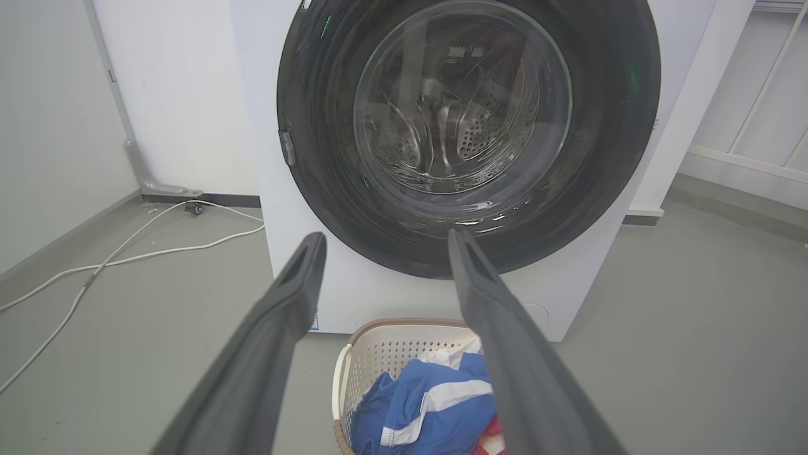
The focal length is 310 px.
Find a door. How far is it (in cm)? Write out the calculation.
Location: (615, 127)
Endpoints: (279, 139), (648, 139)
Apparent size = 648 - 279 = 369 px
True size: about 48.7 cm
Depth = focal length * true size / apparent size = 310 * 48.7 / 369 = 40.9 cm
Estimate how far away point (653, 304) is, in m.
0.821
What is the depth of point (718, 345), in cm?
70.5
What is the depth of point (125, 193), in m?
1.029
